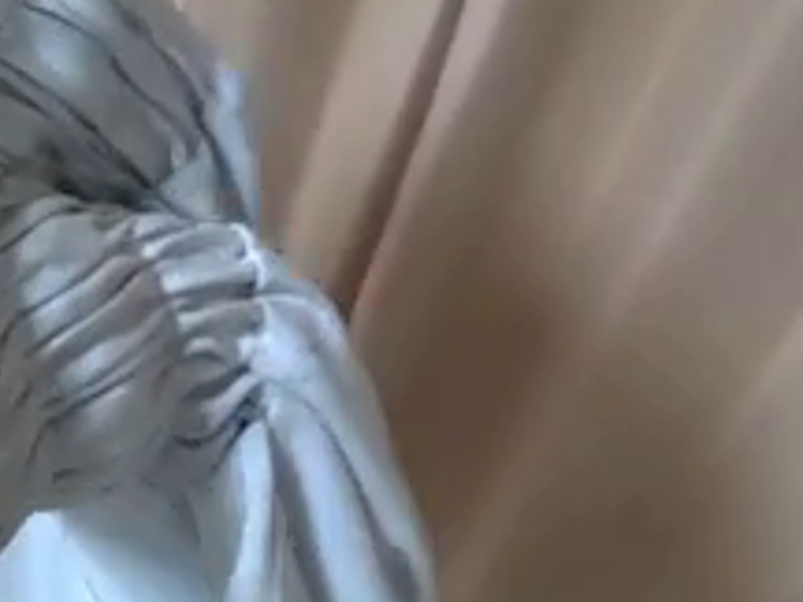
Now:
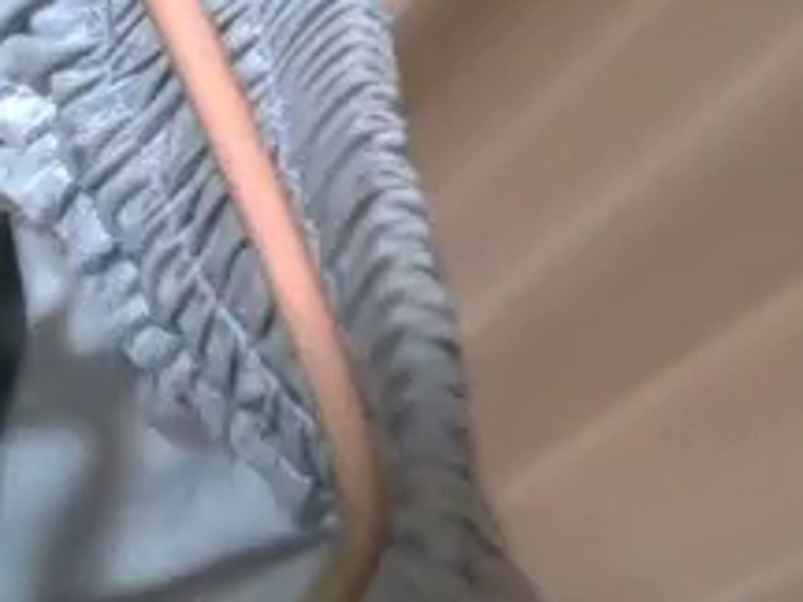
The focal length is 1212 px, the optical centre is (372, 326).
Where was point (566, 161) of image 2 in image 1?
[726, 22]
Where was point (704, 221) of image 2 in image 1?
out of view
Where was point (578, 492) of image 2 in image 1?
out of view
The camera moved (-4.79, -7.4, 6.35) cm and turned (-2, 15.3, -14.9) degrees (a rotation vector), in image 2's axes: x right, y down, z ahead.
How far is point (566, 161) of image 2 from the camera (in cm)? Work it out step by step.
Same point in image 1: (726, 22)
Lens distortion: small
Without the rotation = (726, 22) rotated by (2, -15.3, 14.9) degrees = (466, 49)
Parallax in y = 49 - 161 = -112 px
Pixels from centre = 49 - 326 = -277 px
Depth = (focal length * move down - pixels from centre * move ahead) / parallax = (1212 * (-7.4) - (-277) * 6.35) / (-112) = (-8968.8 - (-1758.95)) / (-112) = -7209.85 / (-112) = 64.4 cm
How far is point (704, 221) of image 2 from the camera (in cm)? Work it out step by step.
Same point in image 1: out of view, so can't triangulate
Depth by eye ~ 60.8 cm
